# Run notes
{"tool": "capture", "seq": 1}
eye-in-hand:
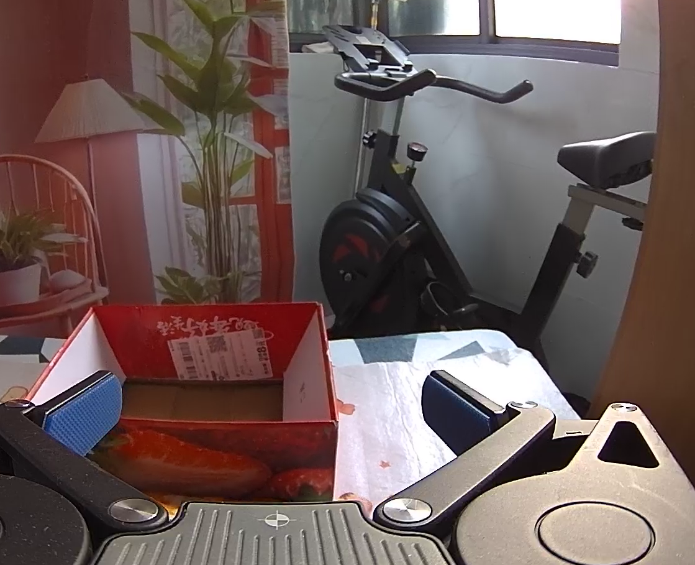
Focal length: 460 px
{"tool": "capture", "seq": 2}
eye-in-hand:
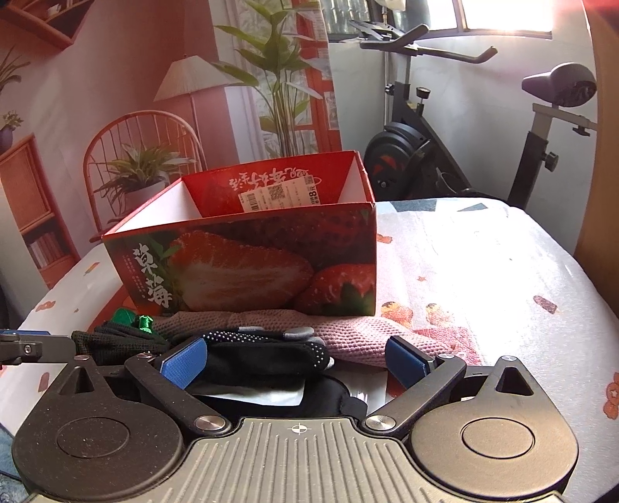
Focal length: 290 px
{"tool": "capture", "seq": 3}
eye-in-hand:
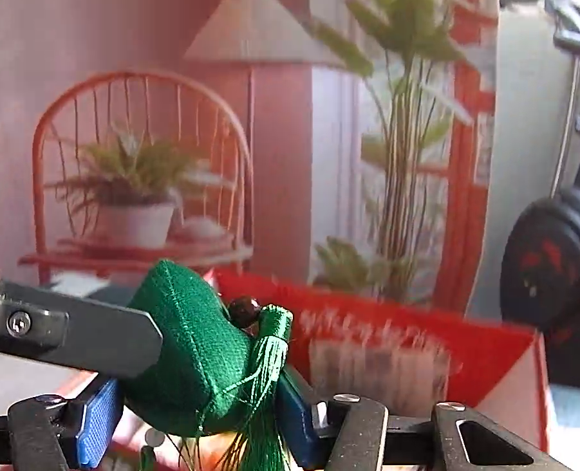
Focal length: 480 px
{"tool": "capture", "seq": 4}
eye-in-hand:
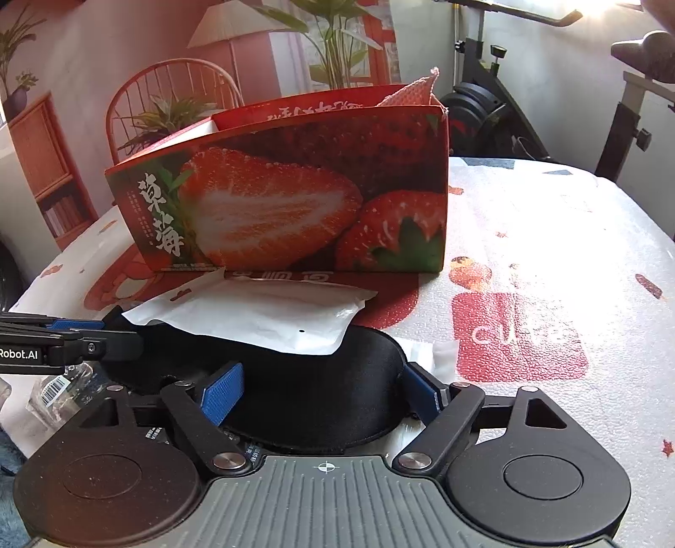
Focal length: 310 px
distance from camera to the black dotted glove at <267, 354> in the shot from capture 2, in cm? 19.7
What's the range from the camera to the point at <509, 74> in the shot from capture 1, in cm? 114.5
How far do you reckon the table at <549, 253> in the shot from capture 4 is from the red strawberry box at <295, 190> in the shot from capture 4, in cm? 23.0
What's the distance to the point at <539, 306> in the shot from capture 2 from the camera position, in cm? 24.9
